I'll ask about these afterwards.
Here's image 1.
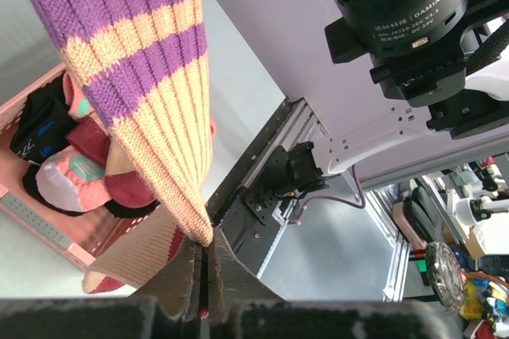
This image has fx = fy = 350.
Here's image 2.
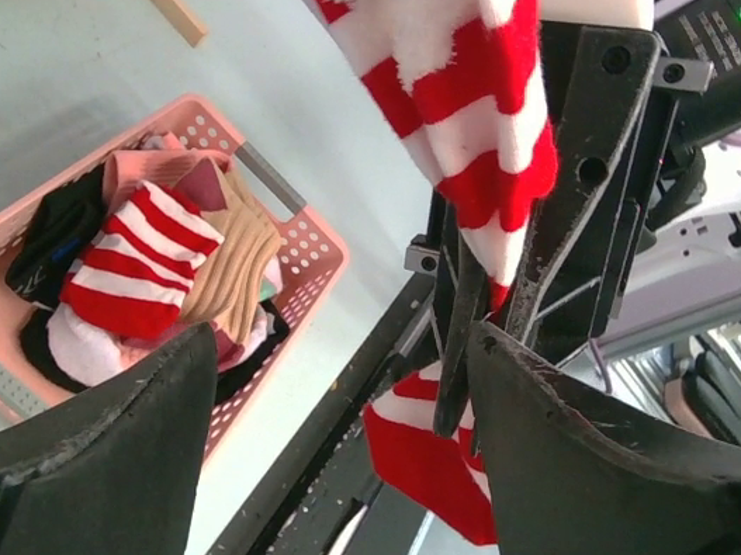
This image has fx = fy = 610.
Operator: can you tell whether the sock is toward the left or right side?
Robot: Left.
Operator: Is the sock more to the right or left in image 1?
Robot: Left.
